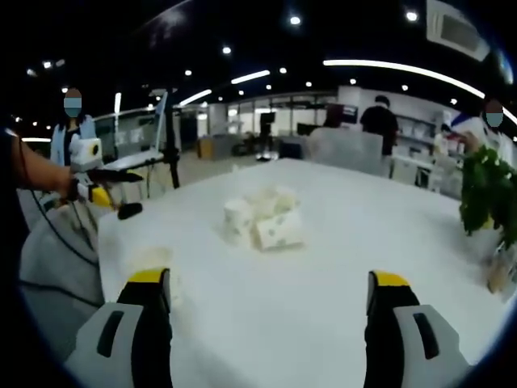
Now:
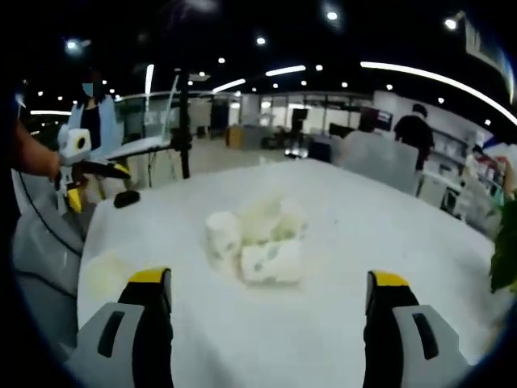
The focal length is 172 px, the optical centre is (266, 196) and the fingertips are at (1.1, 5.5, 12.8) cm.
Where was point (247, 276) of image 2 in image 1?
[264, 242]
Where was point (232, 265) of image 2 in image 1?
[249, 237]
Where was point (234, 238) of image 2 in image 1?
[248, 216]
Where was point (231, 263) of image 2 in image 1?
[249, 235]
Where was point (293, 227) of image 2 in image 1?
[289, 204]
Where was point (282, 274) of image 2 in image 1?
[290, 236]
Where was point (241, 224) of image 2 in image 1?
[251, 205]
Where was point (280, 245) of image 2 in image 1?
[284, 215]
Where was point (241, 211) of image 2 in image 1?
[248, 196]
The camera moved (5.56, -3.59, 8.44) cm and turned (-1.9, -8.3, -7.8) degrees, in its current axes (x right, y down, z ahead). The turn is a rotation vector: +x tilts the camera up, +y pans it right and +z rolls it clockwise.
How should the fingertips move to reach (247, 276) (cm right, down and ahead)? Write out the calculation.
Same point in image 1: (264, 242)
Lens distortion: too large to triangulate
Depth by eye: about 22.1 cm
Right of the camera: about -2.7 cm
Down from the camera: about 11.3 cm
Offset = (right, down, depth) - fingertips = (-2.7, 11.3, 22.1) - (1.1, 5.5, 12.8) = (-3.8, 5.8, 9.3) cm
Between the fingers? no
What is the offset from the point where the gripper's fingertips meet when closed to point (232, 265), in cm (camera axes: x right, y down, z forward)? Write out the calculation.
Same point in image 1: (249, 237)
Lens distortion: small
Corrected for the turn = (249, 237) rotated by (1.9, 8.3, 7.8) degrees = (269, 230)
Disparity in x = 269 - 232 = 37 px
Pixels from centre = 269 - 266 = 3 px
Depth = (focal length * move right - pixels from centre * move ahead) / disparity = (172 * 5.56 - 3 * 8.44) / 37 = (956.32 - 25.32) / 37 = 931 / 37 = 25.2 cm
Right of the camera: about -5.5 cm
Down from the camera: about 10.9 cm
Offset = (right, down, depth) - fingertips = (-5.5, 10.9, 25.2) - (1.1, 5.5, 12.8) = (-6.6, 5.4, 12.4) cm
Between the fingers? no
